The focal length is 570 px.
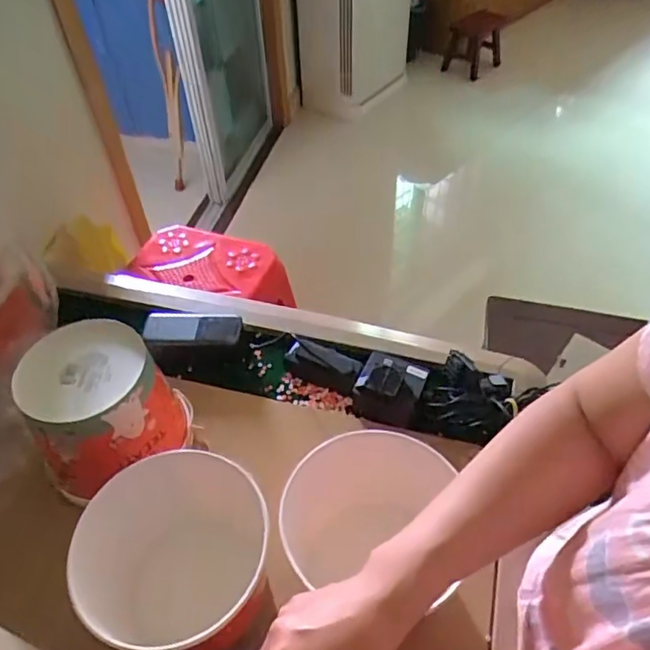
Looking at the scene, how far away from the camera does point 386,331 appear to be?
79.1 centimetres

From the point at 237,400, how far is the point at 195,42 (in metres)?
2.221

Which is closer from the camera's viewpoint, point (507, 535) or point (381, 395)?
point (507, 535)

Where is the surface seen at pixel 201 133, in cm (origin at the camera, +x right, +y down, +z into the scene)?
(-54.1, -84.1, 248.0)

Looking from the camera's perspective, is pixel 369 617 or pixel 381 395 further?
pixel 381 395

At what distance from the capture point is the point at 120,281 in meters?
0.899

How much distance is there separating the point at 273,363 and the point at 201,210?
6.099ft

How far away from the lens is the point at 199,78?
2.469 metres

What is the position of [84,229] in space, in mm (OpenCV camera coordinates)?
(-548, -218, 1286)

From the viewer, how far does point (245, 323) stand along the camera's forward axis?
81.0cm

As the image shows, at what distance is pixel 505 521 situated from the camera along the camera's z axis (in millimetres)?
386

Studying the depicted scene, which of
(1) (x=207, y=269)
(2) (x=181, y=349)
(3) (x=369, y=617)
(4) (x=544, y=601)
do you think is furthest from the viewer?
(1) (x=207, y=269)

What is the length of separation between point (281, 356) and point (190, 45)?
7.025 ft

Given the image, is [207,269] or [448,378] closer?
[448,378]

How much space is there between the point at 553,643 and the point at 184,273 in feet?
3.142

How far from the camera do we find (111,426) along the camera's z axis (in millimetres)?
551

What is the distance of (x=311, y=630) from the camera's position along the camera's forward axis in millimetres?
354

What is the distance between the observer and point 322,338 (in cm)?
78.6

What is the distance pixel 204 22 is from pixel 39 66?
1353 mm

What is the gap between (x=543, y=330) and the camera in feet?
4.007

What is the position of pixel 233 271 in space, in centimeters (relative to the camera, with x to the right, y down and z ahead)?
(-18.7, -10.9, 115.6)

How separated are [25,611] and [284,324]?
463 mm

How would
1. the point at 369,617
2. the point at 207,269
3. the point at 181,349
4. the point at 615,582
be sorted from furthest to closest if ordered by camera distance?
the point at 207,269, the point at 181,349, the point at 369,617, the point at 615,582
